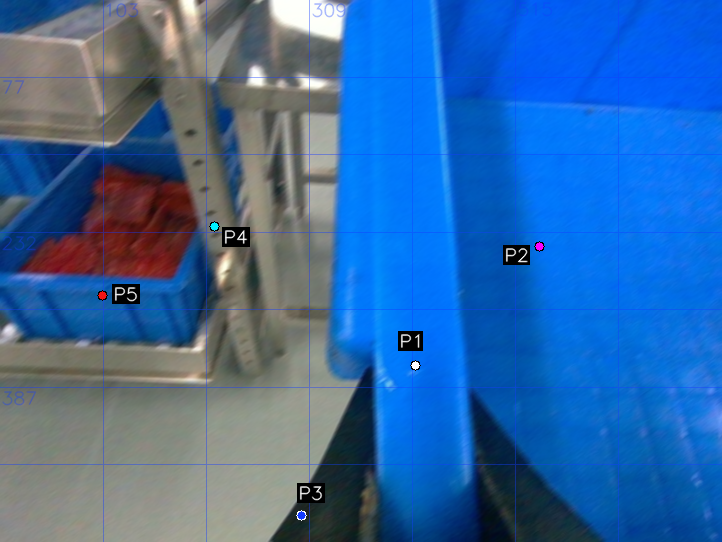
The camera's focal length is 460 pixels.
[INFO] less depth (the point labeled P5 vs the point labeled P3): the point labeled P3
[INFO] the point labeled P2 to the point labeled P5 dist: 76.8 cm
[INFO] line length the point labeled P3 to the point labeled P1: 2.7 cm
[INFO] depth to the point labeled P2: 26.4 cm
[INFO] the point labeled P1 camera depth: 7.2 cm
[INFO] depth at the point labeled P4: 77.6 cm
